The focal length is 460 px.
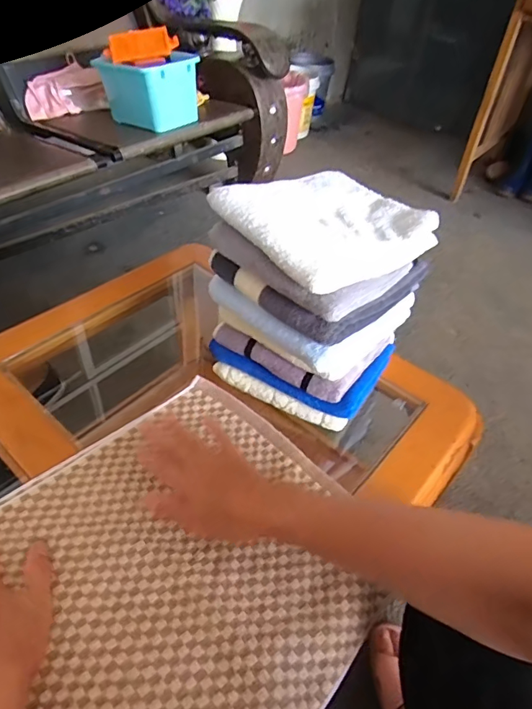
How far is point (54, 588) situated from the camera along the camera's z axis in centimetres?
41.0

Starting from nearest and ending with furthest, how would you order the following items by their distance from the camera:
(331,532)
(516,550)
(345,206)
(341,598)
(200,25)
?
(516,550) → (331,532) → (341,598) → (345,206) → (200,25)

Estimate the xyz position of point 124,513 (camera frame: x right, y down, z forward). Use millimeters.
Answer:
(-141, 159, 464)

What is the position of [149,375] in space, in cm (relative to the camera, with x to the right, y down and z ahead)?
(-31.2, 5.7, 123.6)

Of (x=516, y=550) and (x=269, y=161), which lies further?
(x=269, y=161)

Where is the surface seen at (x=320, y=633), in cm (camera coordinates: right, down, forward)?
(4.6, 23.9, 39.7)

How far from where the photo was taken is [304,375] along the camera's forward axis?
523mm

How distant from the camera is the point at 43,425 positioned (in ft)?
1.800

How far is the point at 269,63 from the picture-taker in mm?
1419

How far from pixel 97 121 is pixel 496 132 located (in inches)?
61.95

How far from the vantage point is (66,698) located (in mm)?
354

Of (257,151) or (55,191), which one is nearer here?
(55,191)

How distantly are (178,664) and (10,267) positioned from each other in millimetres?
1214

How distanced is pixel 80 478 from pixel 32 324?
0.280 meters

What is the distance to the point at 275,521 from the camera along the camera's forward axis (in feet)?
1.289

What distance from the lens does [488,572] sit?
318 mm

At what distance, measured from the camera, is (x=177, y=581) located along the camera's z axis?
1.380ft

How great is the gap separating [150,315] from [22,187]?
405 millimetres

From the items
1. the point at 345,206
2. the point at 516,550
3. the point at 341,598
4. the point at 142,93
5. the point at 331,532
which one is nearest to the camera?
the point at 516,550

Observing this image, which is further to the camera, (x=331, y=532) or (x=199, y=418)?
(x=199, y=418)

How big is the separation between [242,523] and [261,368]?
0.691 ft

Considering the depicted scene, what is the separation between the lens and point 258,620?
402mm

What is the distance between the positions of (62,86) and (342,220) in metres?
1.412
